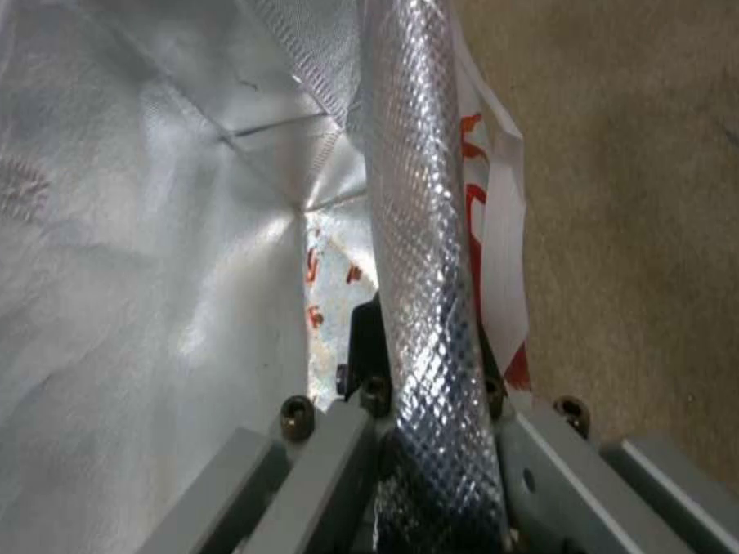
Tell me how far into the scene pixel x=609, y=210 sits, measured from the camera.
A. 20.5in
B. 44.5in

A.

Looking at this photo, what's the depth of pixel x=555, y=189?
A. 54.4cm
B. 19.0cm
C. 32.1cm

A.

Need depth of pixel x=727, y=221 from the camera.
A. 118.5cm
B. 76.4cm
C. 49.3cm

C.

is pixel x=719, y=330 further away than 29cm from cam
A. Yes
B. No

A.

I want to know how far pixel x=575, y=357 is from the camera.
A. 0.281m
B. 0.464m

B.

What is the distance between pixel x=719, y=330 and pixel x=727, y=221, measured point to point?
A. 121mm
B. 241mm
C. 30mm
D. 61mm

A.

